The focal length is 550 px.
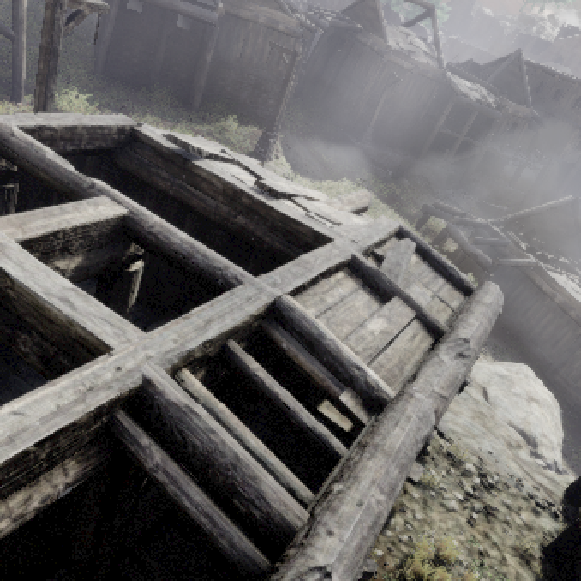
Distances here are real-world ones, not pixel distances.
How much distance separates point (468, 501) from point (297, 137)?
28.7 metres

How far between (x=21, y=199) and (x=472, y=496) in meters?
10.8

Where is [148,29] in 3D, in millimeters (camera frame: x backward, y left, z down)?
(-27412, 6987, -12733)

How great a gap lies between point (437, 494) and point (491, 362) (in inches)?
593

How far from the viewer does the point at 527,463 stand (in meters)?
12.0

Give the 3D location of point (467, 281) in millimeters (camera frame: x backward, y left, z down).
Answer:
(-9717, -3106, -142)

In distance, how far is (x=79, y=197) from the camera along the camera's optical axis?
23.0 ft

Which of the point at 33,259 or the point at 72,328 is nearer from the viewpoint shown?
the point at 72,328

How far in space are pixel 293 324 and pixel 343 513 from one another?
256cm

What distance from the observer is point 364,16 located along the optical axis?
131 feet

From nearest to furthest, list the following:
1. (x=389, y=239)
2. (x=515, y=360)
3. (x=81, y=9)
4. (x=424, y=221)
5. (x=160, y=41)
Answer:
(x=389, y=239) < (x=81, y=9) < (x=515, y=360) < (x=160, y=41) < (x=424, y=221)

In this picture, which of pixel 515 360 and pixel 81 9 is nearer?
pixel 81 9

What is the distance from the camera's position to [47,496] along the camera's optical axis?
12.6ft

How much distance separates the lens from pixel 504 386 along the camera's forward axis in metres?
21.0

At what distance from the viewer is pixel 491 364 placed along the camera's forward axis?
2249cm

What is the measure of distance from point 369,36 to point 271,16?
12669 millimetres

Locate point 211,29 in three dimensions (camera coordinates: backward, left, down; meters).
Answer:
(-26.27, 3.71, -12.18)

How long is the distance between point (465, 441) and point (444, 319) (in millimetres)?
4624

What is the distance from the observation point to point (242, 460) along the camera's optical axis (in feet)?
14.1

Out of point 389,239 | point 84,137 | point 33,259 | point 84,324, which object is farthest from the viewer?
point 389,239

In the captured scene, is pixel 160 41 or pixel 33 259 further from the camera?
pixel 160 41

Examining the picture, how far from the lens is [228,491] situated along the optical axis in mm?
4204

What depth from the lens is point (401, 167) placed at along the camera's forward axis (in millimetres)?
39347
